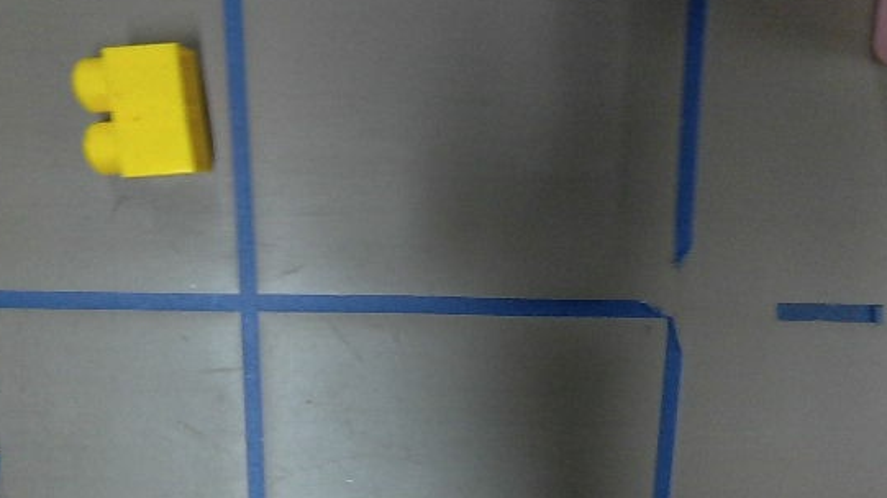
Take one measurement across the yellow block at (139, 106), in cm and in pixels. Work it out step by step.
Physical size ≈ 6.2 cm
Opposite edges: (132, 45), (149, 176)
Apparent size = √((149 - 132)² + (176 - 45)²) = 132 px
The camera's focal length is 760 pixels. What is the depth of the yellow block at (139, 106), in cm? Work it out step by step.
Distance from the camera = focal length × physical size / apparent size = 760 × 6.2 / 132 = 35.7 cm
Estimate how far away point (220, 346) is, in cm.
42.8
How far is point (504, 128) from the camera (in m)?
0.40
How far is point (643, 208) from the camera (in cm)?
41.1
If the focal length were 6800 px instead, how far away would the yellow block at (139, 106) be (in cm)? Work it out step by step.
Distance from the camera = focal length × physical size / apparent size = 6800 × 6.2 / 132 = 319.4 cm
